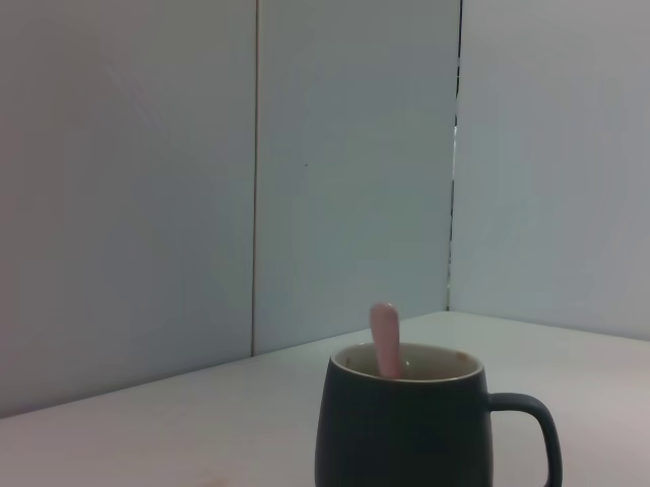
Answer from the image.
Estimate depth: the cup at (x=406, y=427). approx. 26.7 centimeters
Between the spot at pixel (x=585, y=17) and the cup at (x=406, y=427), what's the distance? approx. 74.7 centimeters
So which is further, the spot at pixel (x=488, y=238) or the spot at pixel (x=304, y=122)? the spot at pixel (x=488, y=238)
